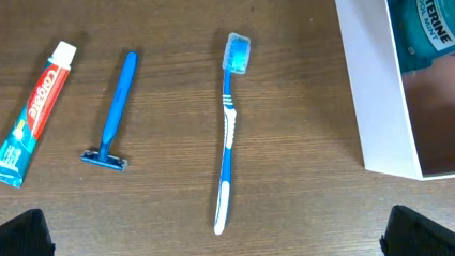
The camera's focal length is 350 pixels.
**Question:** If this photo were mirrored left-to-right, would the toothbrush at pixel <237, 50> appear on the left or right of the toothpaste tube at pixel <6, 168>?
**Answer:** Left.

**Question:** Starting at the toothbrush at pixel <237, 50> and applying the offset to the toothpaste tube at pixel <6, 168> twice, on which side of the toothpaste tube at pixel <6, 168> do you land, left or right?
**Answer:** Left.

